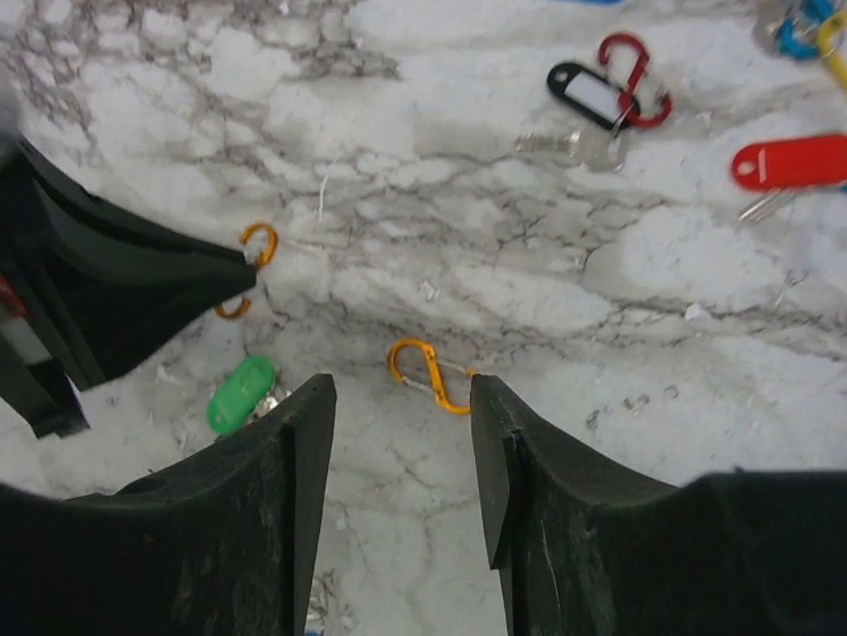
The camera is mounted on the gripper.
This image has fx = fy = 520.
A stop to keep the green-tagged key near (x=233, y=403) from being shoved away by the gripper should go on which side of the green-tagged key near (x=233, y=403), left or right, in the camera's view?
left
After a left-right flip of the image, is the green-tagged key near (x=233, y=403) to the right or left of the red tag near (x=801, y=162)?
right
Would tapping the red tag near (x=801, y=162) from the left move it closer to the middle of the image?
no
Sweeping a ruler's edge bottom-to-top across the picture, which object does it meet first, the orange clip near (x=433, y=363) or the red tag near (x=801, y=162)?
the orange clip
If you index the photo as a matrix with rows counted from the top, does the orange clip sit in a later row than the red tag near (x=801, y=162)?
yes
